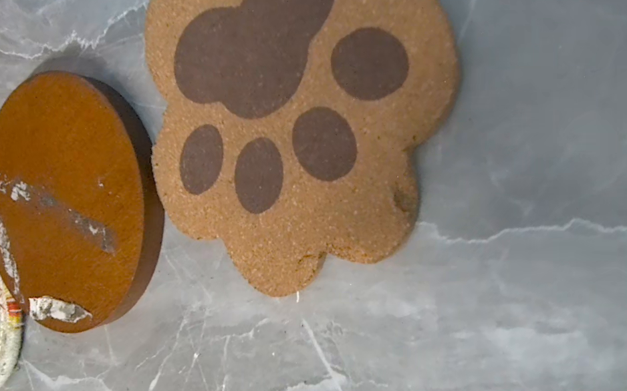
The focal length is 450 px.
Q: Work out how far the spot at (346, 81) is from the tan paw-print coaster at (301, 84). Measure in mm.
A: 16 millimeters
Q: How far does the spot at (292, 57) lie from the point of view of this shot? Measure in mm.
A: 153 millimeters
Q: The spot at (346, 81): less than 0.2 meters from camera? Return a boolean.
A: true
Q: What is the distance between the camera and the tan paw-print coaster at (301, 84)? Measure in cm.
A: 15 centimeters
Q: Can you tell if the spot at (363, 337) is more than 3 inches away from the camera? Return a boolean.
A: true
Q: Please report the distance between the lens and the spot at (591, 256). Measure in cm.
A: 12 centimeters
